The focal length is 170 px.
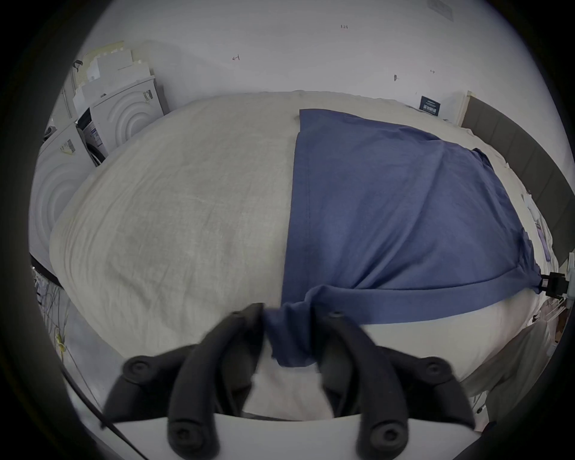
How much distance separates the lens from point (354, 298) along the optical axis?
0.135m

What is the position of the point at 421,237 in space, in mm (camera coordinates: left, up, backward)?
(-148, -8, -151)

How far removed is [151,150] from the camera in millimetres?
328

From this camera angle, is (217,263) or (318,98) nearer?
(217,263)

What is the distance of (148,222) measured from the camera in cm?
17.8

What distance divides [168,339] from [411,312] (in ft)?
0.733

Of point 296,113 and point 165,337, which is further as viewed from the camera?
point 296,113

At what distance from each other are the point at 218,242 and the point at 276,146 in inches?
7.60

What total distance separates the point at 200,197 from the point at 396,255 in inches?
9.60

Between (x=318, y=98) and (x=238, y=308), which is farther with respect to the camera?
(x=318, y=98)

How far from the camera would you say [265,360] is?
4.24 inches

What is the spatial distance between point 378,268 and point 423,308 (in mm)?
69

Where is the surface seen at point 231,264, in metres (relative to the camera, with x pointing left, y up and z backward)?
(0.050, -0.030, -0.143)

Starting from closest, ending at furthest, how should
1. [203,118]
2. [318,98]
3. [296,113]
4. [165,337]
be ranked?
[165,337], [296,113], [203,118], [318,98]

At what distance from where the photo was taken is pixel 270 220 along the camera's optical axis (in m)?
0.170

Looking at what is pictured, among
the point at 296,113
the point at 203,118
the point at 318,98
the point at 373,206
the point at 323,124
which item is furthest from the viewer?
the point at 318,98

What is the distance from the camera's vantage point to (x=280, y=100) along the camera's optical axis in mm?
499

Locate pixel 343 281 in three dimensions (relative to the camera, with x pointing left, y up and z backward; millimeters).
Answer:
(-47, -43, -137)

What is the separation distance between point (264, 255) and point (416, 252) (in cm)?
17.1

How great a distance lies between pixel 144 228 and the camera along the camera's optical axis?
0.172 metres

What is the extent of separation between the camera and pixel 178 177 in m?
0.231

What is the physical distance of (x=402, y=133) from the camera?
0.295 metres

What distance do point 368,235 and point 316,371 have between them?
13.1 centimetres
